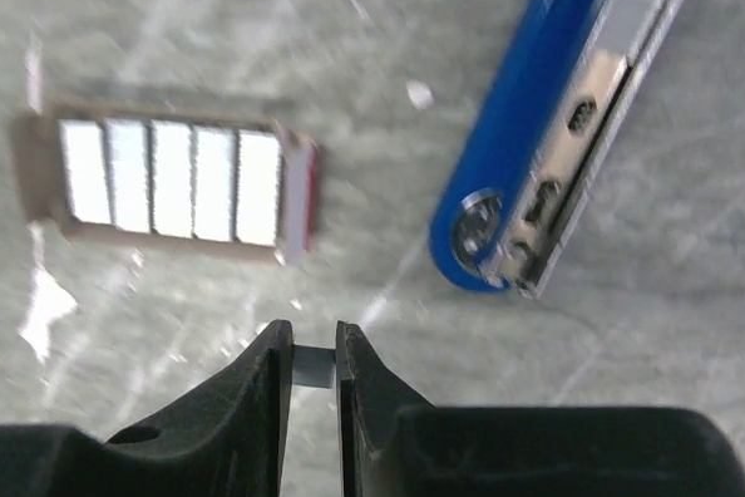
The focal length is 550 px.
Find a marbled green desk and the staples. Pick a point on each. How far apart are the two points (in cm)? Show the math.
Marbled green desk: at (697, 344), depth ~ 18.7 cm
Staples: at (171, 182), depth ~ 17.0 cm
Difference in the image plane ~ 18.5 cm
Depth difference = 18.7 - 17.0 = 1.7 cm
Straight-line distance = sqrt(difference in the image plane**2 + depth difference**2) = sqrt(18.5**2 + 1.7**2) = 18.6 cm
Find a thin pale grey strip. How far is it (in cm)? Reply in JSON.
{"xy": [312, 368], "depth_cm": 15.6}
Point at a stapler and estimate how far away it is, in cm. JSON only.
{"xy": [529, 107], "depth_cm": 15.2}
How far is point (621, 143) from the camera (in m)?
0.165
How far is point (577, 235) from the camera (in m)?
0.176
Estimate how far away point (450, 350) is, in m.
0.193
